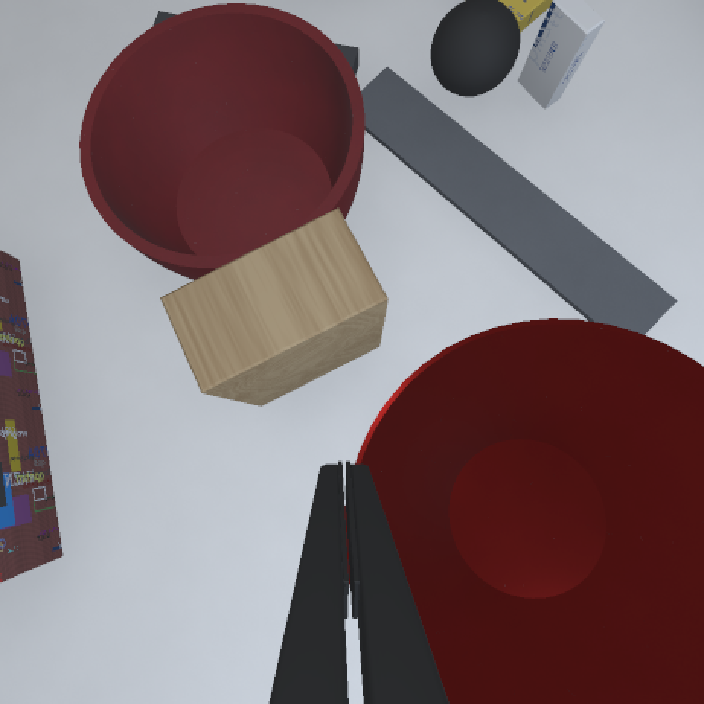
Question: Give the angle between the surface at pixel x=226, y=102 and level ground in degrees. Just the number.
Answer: 72

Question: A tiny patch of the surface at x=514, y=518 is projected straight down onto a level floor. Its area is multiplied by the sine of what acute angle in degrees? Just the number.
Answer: 90

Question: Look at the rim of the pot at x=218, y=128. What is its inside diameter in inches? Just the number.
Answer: 4

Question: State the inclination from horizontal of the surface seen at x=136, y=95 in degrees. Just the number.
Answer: 86

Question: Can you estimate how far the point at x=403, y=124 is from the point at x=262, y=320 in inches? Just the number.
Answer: 6

